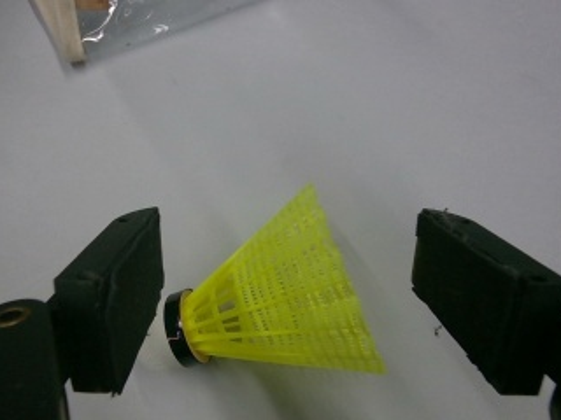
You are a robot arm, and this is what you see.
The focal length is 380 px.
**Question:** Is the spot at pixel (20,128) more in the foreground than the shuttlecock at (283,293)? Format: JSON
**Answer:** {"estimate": false}

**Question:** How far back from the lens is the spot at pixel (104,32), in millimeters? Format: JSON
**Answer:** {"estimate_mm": 217}

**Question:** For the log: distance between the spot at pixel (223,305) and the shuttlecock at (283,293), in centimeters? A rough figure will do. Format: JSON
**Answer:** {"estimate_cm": 2}

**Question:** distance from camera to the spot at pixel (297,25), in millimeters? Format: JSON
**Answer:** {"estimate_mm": 226}

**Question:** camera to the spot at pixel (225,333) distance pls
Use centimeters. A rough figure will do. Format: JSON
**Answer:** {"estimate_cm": 12}

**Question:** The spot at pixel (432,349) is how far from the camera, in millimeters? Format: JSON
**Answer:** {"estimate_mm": 149}

